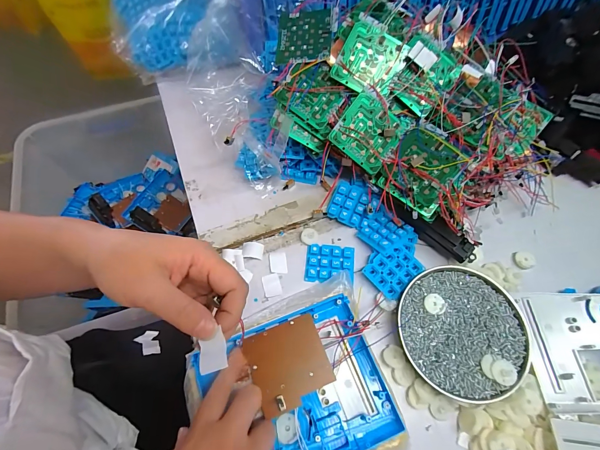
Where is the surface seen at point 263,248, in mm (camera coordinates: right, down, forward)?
(-46, 29, 385)

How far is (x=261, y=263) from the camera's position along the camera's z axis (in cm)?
37.9

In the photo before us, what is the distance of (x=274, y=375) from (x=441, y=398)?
0.175m

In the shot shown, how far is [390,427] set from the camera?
0.274 meters

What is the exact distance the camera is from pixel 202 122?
459 millimetres

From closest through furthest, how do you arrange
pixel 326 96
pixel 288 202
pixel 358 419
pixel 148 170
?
pixel 358 419 < pixel 326 96 < pixel 288 202 < pixel 148 170

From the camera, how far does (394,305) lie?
354 millimetres

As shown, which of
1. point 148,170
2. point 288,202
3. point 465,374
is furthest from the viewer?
point 148,170

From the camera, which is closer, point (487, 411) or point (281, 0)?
point (487, 411)

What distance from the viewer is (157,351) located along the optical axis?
411 mm

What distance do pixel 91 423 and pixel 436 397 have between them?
34.2 cm

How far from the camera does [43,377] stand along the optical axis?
24.2cm

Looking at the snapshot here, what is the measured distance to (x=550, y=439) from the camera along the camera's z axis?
11.56 inches

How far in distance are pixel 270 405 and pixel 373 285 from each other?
17.2cm

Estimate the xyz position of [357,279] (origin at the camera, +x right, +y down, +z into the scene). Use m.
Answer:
(0.071, 0.067, 0.376)

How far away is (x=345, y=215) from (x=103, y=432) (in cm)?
34.1

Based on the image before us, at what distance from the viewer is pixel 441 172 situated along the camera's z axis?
1.093 feet

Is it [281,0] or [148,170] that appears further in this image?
[148,170]

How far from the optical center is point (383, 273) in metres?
0.361

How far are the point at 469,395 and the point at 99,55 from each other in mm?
1731

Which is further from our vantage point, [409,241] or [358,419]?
[409,241]

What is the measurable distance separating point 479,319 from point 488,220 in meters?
0.137

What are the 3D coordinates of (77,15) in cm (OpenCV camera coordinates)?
(-87.6, -82.3, 120.0)
